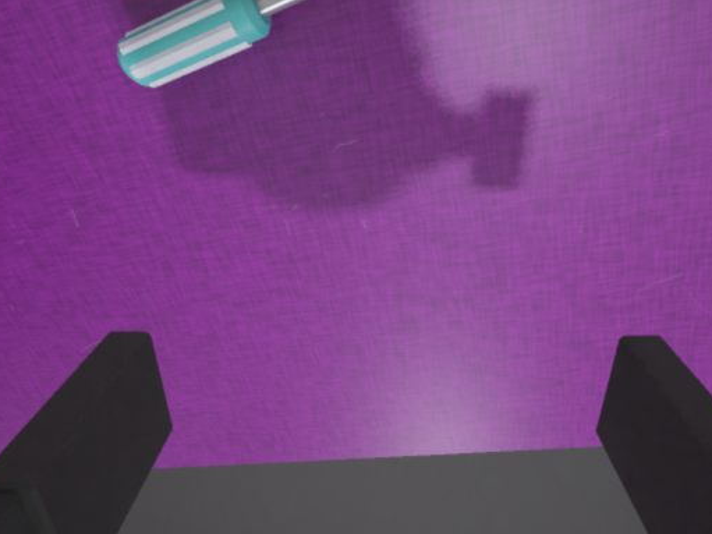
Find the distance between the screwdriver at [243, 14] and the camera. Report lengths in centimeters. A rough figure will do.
About 17 centimeters.
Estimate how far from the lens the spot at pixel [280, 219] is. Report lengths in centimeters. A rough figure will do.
Somewhere near 24 centimeters.
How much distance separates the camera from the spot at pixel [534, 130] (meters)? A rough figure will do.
The camera is 0.20 meters from the spot at pixel [534, 130].
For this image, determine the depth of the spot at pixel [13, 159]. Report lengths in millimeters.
Somewhere near 248 millimeters.
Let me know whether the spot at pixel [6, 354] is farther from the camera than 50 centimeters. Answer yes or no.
no
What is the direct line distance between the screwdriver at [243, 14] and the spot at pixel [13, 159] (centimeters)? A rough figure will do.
~15 centimeters
